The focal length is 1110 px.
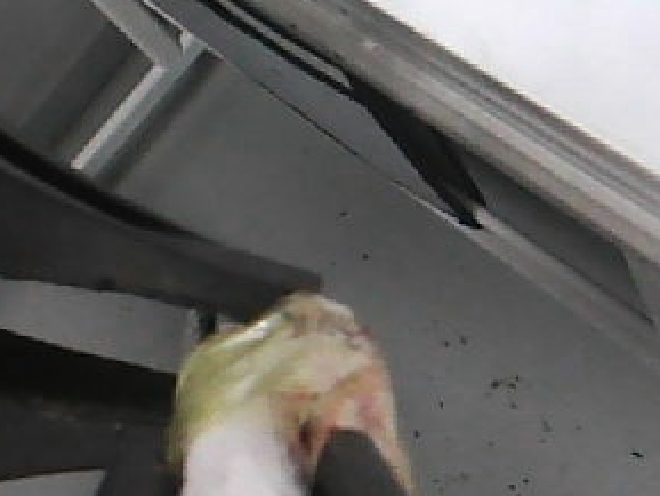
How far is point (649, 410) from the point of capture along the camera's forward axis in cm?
109.0

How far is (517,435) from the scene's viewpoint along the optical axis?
1.135 metres

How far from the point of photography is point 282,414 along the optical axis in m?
0.104

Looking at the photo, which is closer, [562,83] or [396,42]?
[562,83]

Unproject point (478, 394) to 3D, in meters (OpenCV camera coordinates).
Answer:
(0.151, 0.149, 1.166)

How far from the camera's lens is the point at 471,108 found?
0.273 metres

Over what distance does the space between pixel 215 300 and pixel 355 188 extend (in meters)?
1.154

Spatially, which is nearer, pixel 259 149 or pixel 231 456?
pixel 231 456

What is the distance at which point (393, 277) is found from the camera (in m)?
1.250

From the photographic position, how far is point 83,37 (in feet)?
4.285

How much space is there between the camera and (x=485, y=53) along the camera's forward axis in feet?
0.875

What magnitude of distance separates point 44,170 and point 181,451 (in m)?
0.076

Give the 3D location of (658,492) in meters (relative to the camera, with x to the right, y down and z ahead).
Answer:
(0.298, 0.222, 1.062)

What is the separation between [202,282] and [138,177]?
129.3 centimetres

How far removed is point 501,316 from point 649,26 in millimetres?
967

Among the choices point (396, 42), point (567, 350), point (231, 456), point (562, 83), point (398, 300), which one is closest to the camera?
point (231, 456)

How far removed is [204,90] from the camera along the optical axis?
143.7cm

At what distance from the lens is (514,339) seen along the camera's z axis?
1.170 m

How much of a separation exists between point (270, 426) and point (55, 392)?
7.4 centimetres

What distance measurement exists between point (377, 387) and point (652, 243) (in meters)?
0.145

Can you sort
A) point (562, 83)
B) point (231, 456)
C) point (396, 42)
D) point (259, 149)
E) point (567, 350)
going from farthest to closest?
1. point (259, 149)
2. point (567, 350)
3. point (396, 42)
4. point (562, 83)
5. point (231, 456)

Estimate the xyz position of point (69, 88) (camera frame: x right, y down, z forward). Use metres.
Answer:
(-0.320, -0.197, 1.350)

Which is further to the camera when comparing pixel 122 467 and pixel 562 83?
pixel 562 83
